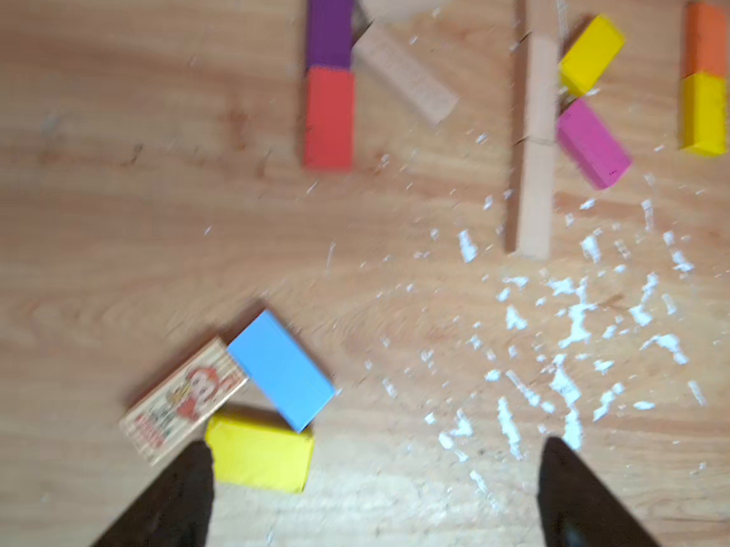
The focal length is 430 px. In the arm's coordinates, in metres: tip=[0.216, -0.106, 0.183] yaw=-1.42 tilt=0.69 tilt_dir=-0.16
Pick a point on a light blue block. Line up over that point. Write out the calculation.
Light blue block: pixel (267, 352)
Where the gripper would land: (307, 364)
Offset right in the image ~ -0.022 m
Offset up in the image ~ 0.006 m
Image right, in the arm's axes = (cos(yaw), sin(yaw)) = (cos(-1.42), sin(-1.42)) = (0.150, -0.989)
Image up, in the arm's axes = (-sin(yaw), cos(yaw)) = (0.989, 0.150)
Move = offset right * image right + offset up * image up = -0.022 * (0.150, -0.989) + 0.006 * (0.989, 0.150) = (0.003, 0.023) m
Goal = tip + move = (0.216, -0.106) + (0.003, 0.023) = (0.219, -0.083) m
Distance to move = sqrt(0.003**2 + 0.023**2) = 0.023 m
Lined up already (within 0.02 m)? 0.023 >= 0.02, so no
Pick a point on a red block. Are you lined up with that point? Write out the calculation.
Red block: pixel (330, 83)
Where the gripper would land: (307, 364)
Offset right in the image ~ 0.010 m
Offset up in the image ~ 0.159 m
Image right, in the arm's axes = (cos(yaw), sin(yaw)) = (cos(-1.42), sin(-1.42)) = (0.150, -0.989)
Image up, in the arm's axes = (-sin(yaw), cos(yaw)) = (0.989, 0.150)
Move = offset right * image right + offset up * image up = 0.010 * (0.150, -0.989) + 0.159 * (0.989, 0.150) = (0.159, 0.014) m
Goal = tip + move = (0.216, -0.106) + (0.159, 0.014) = (0.375, -0.092) m
Distance to move = sqrt(0.159**2 + 0.014**2) = 0.160 m
Lined up (within 0.02 m)? 0.160 >= 0.02, so no
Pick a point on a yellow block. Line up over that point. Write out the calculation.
Yellow block: pixel (262, 456)
Where the gripper would land: (307, 364)
Offset right in the image ~ -0.023 m
Offset up in the image ~ -0.045 m
Image right, in the arm's axes = (cos(yaw), sin(yaw)) = (cos(-1.42), sin(-1.42)) = (0.150, -0.989)
Image up, in the arm's axes = (-sin(yaw), cos(yaw)) = (0.989, 0.150)
Move = offset right * image right + offset up * image up = -0.023 * (0.150, -0.989) + (-0.045) * (0.989, 0.150) = (-0.048, 0.016) m
Goal = tip + move = (0.216, -0.106) + (-0.048, 0.016) = (0.168, -0.090) m
Distance to move = sqrt((-0.048)**2 + 0.016**2) = 0.051 m
Lined up already (within 0.02 m)? 0.051 >= 0.02, so no
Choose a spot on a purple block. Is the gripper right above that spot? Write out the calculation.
Purple block: pixel (586, 139)
Where the gripper would land: (307, 364)
Offset right in the image ~ 0.195 m
Offset up in the image ~ 0.140 m
Image right, in the arm's axes = (cos(yaw), sin(yaw)) = (cos(-1.42), sin(-1.42)) = (0.150, -0.989)
Image up, in the arm's axes = (-sin(yaw), cos(yaw)) = (0.989, 0.150)
Move = offset right * image right + offset up * image up = 0.195 * (0.150, -0.989) + 0.140 * (0.989, 0.150) = (0.168, -0.172) m
Goal = tip + move = (0.216, -0.106) + (0.168, -0.172) = (0.384, -0.278) m
Distance to move = sqrt(0.168**2 + (-0.172)**2) = 0.240 m
Lined up (within 0.02 m)? 0.240 >= 0.02, so no
